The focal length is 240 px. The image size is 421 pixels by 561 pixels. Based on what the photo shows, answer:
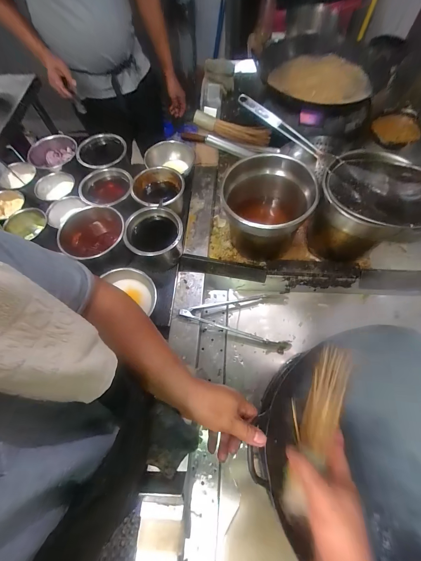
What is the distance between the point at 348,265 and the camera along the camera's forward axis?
0.69 metres

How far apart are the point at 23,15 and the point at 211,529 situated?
1.61 metres

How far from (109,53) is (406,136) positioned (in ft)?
3.67

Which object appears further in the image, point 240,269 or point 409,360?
point 240,269

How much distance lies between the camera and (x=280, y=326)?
2.156 ft

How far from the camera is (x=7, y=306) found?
0.18 metres

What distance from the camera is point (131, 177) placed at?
76.4cm

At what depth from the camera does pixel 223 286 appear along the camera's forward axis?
0.71 metres

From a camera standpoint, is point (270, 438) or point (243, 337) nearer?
point (270, 438)

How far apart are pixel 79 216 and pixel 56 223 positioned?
125mm

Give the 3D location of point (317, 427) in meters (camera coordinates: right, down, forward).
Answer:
(0.160, 0.221, 0.364)

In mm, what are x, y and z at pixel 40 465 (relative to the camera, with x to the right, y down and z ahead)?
(-128, 139, 183)

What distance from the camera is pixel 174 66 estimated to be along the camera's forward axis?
1167 millimetres

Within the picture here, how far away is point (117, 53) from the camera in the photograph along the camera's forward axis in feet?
2.89

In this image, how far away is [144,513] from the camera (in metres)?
0.47

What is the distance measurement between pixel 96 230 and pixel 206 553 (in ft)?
2.65

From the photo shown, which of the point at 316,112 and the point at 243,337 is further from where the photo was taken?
the point at 316,112

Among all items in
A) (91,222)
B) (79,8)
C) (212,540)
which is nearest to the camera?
(212,540)

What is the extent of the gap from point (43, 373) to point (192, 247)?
59.6cm

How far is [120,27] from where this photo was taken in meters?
0.85

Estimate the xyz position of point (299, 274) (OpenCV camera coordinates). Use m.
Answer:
(0.256, -0.016, 0.694)

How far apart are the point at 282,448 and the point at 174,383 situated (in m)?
0.22

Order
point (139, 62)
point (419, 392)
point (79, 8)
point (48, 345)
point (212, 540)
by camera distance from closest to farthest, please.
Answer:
point (48, 345) < point (419, 392) < point (212, 540) < point (79, 8) < point (139, 62)
